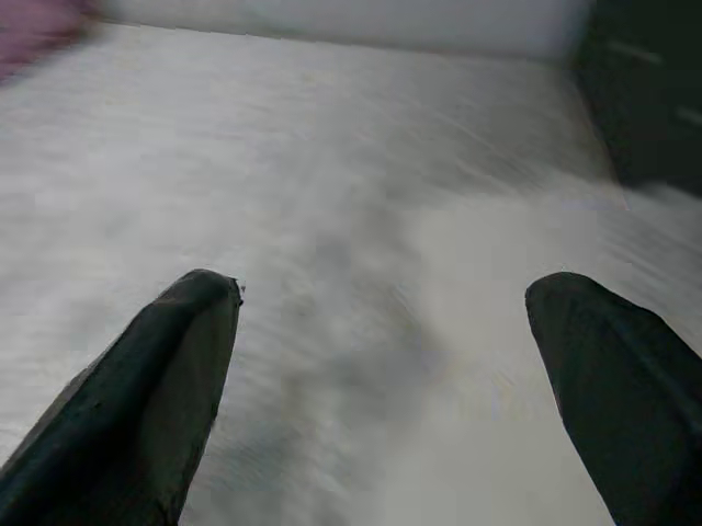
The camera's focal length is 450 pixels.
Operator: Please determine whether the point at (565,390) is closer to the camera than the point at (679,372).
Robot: No
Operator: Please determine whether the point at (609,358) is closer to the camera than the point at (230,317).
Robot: Yes
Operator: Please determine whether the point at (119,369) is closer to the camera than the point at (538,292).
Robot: Yes
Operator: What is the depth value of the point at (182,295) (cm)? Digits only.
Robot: 8.0
